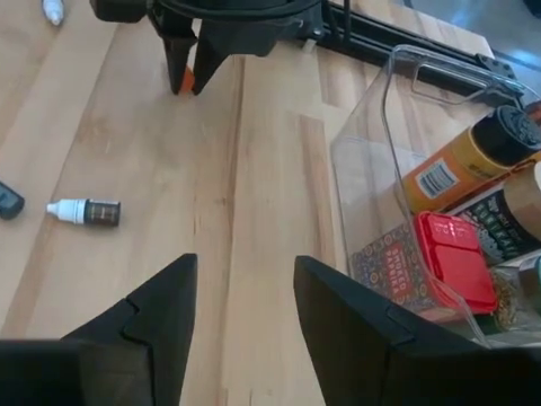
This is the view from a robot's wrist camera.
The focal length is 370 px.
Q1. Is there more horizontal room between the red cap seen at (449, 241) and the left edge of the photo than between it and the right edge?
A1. yes

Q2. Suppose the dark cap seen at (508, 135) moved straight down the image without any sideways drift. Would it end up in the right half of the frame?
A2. yes

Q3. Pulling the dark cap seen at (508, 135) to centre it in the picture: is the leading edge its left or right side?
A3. left

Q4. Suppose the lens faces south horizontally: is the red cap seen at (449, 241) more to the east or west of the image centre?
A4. west

